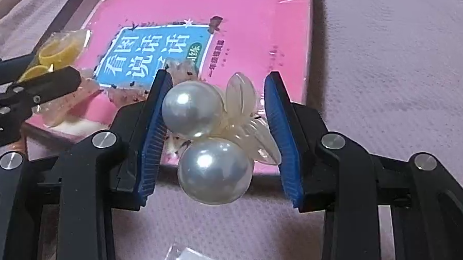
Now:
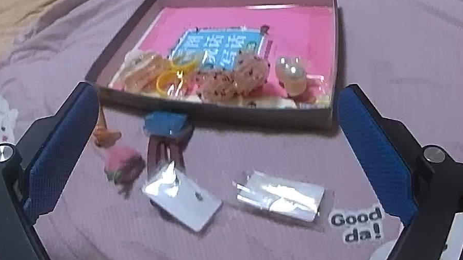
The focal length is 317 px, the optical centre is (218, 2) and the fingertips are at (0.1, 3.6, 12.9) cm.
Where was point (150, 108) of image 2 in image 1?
[70, 147]
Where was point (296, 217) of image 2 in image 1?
out of view
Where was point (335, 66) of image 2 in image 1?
[309, 77]
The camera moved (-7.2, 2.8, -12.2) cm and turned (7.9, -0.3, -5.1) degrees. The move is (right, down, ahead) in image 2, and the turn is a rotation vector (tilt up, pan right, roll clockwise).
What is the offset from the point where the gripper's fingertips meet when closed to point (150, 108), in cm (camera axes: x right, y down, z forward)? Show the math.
In image 1: (70, 147)
Lens distortion: too large to triangulate
Estimated depth ≈ 35.2 cm
Right of the camera ≈ -7.9 cm
Down from the camera ≈ 12.6 cm
From the fingertips = (right, down, depth) − fingertips = (-7.9, 12.6, 35.2) − (0.1, 3.6, 12.9) = (-8.0, 9.0, 22.3) cm
Between the fingers? no
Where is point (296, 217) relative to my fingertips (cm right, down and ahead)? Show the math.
In image 1: out of view, so can't triangulate
Estimated depth ≈ 21.0 cm
Right of the camera ≈ 6.4 cm
Down from the camera ≈ 17.6 cm
From the fingertips = (right, down, depth) − fingertips = (6.4, 17.6, 21.0) − (0.1, 3.6, 12.9) = (6.3, 14.0, 8.1) cm
Between the fingers? no
